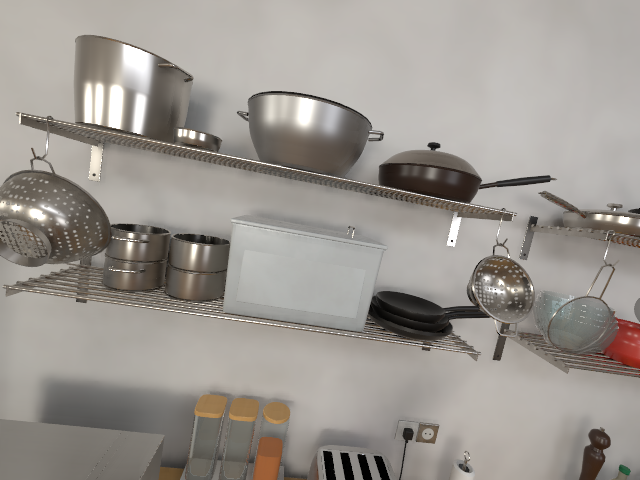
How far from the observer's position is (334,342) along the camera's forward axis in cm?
112.4

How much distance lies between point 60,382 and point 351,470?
1.063 meters

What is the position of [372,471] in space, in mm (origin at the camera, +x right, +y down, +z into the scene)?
(177, 779, 994)

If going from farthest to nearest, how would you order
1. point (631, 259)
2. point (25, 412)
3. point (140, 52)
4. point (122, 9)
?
point (631, 259) > point (25, 412) > point (122, 9) > point (140, 52)

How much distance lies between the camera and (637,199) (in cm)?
116.8

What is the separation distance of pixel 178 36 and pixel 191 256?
2.351 ft

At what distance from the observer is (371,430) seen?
1.184m

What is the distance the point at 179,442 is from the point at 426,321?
40.35 inches

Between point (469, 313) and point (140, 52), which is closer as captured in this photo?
point (140, 52)

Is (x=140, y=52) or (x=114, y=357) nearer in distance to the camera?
(x=140, y=52)

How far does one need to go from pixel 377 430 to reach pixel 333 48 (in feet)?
4.711

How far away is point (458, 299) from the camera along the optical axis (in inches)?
45.25

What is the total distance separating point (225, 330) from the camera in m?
1.080

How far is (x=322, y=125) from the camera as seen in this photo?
0.690 meters

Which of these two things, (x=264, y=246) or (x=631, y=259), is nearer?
(x=264, y=246)

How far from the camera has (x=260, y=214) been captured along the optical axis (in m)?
1.041

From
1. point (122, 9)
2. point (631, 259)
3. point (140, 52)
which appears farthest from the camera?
point (631, 259)

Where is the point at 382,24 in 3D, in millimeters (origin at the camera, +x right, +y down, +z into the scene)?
(212, -730, 1001)

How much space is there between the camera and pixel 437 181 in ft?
2.544

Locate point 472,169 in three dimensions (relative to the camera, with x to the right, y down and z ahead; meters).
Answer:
(0.416, -0.192, 0.805)

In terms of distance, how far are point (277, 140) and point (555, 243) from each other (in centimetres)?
114.6

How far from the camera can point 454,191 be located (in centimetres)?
78.7

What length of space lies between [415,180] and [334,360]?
0.737 metres
